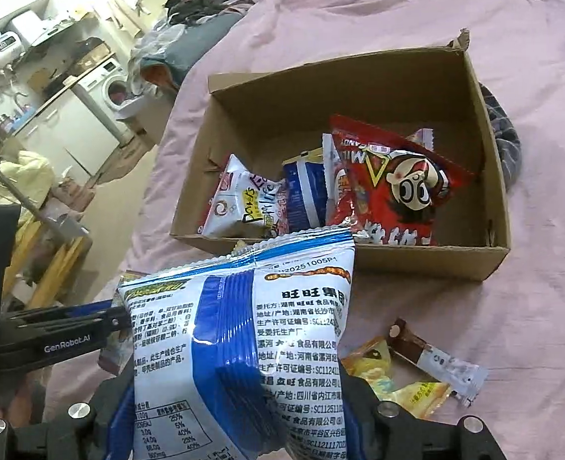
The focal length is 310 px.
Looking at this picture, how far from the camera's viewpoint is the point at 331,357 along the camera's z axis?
3.14 inches

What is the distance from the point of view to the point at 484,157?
0.669ft

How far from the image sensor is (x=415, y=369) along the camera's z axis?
20.1cm

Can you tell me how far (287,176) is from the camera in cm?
32.4

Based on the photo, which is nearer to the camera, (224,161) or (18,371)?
(18,371)

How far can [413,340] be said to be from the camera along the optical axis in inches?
8.24

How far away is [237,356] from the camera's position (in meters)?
0.08

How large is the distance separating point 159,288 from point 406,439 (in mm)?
90

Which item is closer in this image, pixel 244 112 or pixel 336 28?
pixel 244 112

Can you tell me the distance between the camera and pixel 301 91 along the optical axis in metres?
0.30

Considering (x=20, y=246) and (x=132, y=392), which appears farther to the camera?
(x=20, y=246)

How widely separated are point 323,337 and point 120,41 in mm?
3301

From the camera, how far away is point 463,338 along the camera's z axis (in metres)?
0.20

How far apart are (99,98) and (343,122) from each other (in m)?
2.83

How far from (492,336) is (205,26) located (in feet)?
2.81

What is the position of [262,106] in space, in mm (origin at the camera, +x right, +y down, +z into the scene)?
(-18, -143, 335)

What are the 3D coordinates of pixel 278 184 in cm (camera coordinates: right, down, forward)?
(-0.3, -4.8, 32.3)

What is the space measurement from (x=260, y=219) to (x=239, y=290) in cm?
20.4

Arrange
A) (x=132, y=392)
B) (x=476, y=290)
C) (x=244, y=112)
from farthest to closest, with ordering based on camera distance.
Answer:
1. (x=244, y=112)
2. (x=476, y=290)
3. (x=132, y=392)

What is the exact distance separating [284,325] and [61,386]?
14.52 inches

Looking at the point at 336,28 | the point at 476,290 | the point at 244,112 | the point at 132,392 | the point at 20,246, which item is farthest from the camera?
the point at 20,246

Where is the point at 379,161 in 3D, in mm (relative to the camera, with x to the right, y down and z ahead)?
(64, -46, 193)

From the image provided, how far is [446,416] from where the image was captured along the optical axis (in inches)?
6.62
